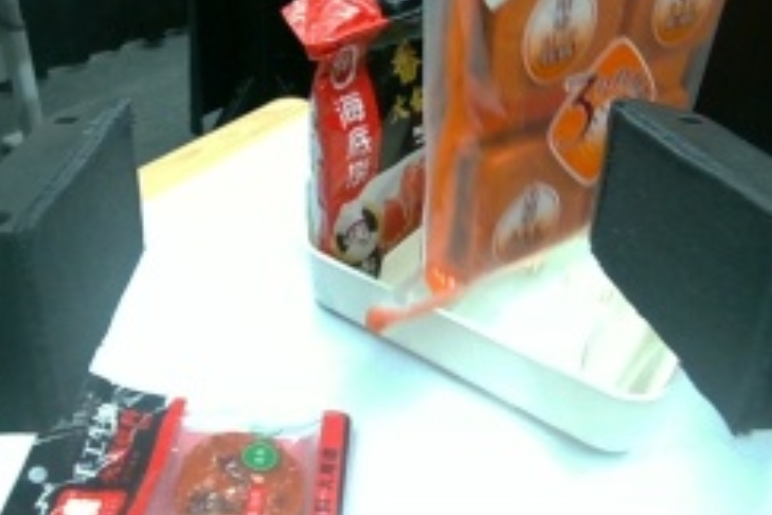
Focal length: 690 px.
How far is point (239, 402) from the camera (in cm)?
38.4
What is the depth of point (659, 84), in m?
0.295
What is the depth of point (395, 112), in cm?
41.6
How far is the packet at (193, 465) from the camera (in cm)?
33.1
